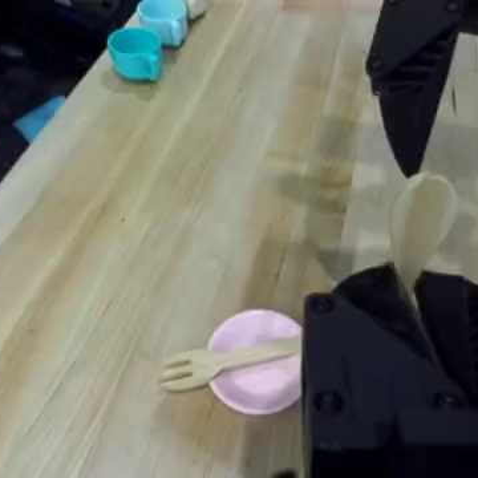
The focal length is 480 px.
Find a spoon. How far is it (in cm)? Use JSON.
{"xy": [418, 229], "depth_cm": 19.7}
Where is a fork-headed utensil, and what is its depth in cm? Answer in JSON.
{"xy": [227, 359], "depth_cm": 34.2}
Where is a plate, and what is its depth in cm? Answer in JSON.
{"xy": [259, 380], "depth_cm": 34.8}
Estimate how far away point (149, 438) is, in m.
0.322
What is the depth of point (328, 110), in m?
0.546
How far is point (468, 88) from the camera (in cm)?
59.6
